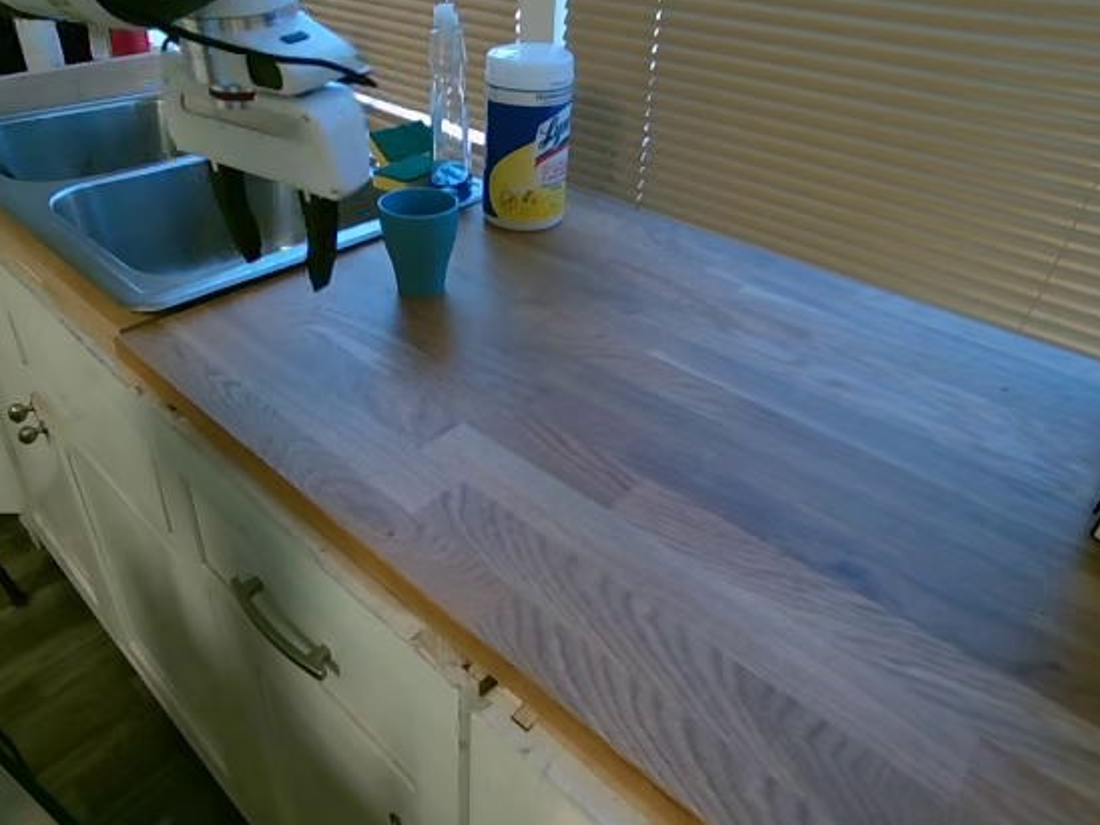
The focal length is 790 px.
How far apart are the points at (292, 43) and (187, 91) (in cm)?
12.7
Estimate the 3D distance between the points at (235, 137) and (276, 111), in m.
0.061
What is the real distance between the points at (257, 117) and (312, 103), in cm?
7.1
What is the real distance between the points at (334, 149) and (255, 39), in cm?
8.8
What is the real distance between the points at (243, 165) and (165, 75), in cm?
9.6
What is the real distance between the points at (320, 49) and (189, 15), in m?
0.092
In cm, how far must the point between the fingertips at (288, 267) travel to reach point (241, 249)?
4.6
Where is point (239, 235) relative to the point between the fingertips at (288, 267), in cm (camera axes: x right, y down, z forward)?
-4.2, -2.8, -0.1
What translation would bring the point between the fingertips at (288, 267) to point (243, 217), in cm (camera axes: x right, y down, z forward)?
-3.7, -4.3, -0.6
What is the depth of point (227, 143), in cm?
61.8
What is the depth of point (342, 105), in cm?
54.9
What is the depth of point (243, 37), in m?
0.532
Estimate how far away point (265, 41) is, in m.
0.534
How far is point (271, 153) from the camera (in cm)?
59.2
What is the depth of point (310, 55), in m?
0.532
